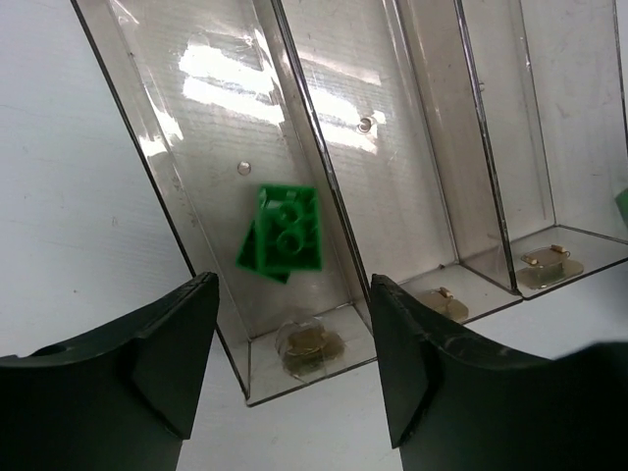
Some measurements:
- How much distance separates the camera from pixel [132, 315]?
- 9.9 centimetres
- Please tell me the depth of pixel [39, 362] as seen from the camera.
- 6.2 centimetres
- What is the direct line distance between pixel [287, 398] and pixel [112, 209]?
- 17.4 centimetres
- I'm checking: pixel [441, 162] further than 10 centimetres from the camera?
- Yes
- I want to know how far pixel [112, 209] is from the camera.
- 23.0 centimetres
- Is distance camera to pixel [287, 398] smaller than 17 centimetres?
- No
